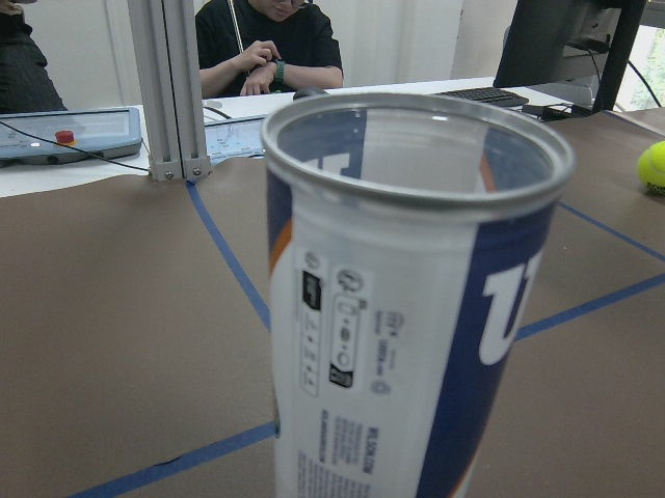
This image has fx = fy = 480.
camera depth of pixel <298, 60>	162.1 centimeters
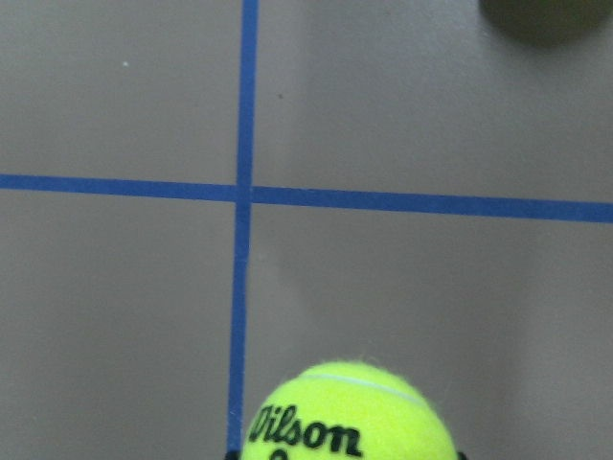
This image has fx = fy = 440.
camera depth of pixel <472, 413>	25.0 centimeters
